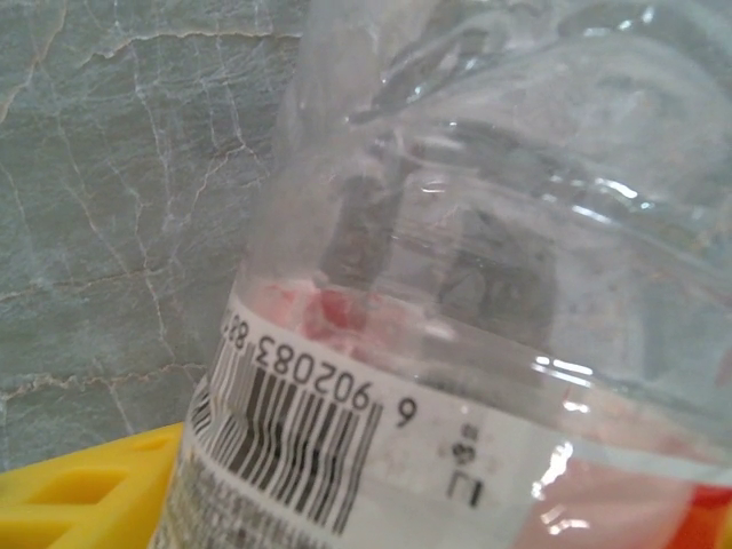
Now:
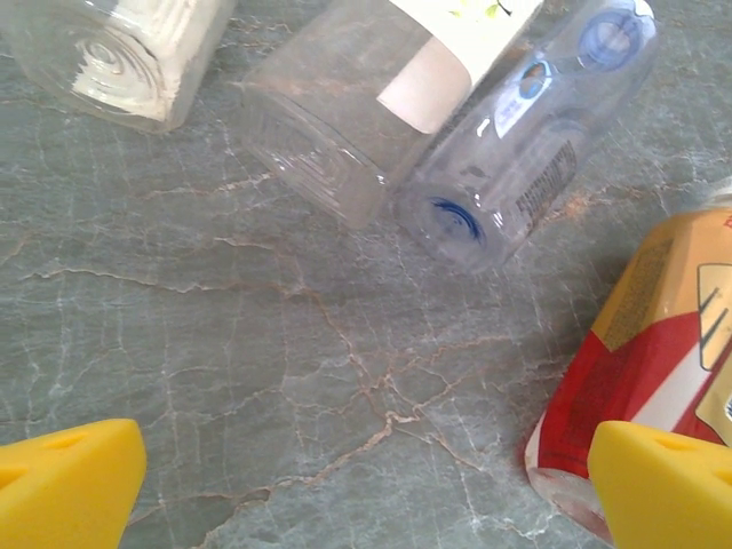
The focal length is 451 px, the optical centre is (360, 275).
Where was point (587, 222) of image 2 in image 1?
out of view
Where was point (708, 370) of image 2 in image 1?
out of view
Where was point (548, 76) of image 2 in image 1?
out of view
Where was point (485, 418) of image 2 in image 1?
out of view
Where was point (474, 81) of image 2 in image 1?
out of view
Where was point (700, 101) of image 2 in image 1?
out of view
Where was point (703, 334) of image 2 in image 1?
out of view
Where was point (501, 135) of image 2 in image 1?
out of view
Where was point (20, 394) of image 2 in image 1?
[125, 235]
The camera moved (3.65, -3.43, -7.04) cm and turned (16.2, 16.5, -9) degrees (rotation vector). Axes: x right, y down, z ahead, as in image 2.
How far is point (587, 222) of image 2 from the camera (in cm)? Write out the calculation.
Same point in image 1: out of view, so can't triangulate
Depth by eye ≈ 23.9 cm
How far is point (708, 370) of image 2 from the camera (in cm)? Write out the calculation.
Same point in image 1: out of view, so can't triangulate
Depth by eye ≈ 15.1 cm
